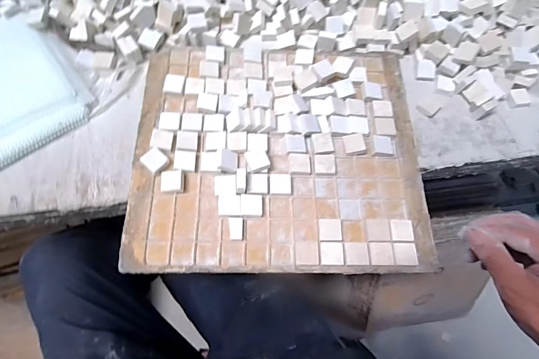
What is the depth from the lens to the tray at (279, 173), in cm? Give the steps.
Opposite edges: (122, 228), (432, 228)
Physical size across the line of sight ~ 39.1 cm
Size in the image = 432 - 122 = 310 px
Focal length ~ 330 px
Depth = focal length * physical size / size in the image = 330 * 39.1 / 310 = 41.6 cm
